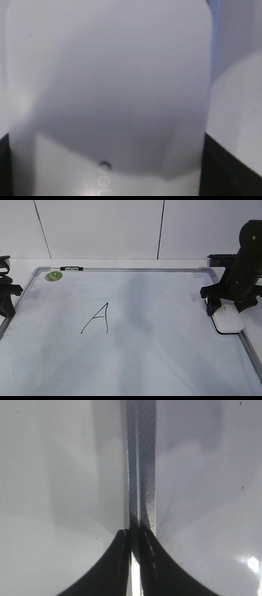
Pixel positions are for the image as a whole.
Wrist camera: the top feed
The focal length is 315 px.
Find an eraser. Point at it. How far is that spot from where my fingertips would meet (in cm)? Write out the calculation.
Where the fingertips would meet: pixel (104, 148), depth ≈ 12.1 cm
Eraser: pixel (105, 68), depth ≈ 9.2 cm
Ahead = object depth − fingertip depth = 9.2 − 12.1 = -2.9 cm
Right of the fingertips ≈ 0.1 cm
Down from the fingertips ≈ -2.9 cm
Straight-line distance = √(ahead² + right² + down²) = √((-2.9)² + 0.1² + (-2.9)²) = 4.1 cm
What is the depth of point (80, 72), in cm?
9.2
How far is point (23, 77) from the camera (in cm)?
9.2
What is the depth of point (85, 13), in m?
0.09
